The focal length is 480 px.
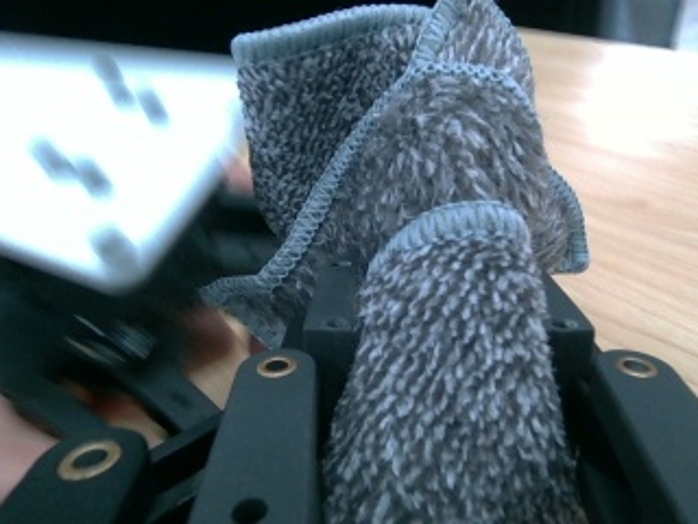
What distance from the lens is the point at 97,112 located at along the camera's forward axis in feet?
0.316

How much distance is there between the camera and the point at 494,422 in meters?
0.058

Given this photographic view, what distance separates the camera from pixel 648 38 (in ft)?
5.067

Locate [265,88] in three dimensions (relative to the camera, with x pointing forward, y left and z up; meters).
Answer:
(0.098, 0.017, 0.035)

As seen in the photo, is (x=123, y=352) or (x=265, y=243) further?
(x=265, y=243)

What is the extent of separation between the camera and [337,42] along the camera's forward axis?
9.4 cm

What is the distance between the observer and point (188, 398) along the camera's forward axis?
130 millimetres

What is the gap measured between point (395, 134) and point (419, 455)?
0.054 m

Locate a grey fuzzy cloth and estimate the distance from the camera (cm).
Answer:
(441, 271), 6.9 cm

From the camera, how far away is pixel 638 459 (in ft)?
0.177

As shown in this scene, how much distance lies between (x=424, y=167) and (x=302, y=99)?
0.034 metres

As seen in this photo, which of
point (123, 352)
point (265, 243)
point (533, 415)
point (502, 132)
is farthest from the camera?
point (265, 243)

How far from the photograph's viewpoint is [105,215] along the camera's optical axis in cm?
8.6

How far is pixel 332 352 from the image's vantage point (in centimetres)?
7.5

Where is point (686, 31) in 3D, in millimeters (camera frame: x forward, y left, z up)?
(1808, -1374, 940)

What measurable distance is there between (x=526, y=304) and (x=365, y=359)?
2.5cm

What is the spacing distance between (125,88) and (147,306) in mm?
60

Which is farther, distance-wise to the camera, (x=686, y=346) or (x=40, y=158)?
(x=686, y=346)
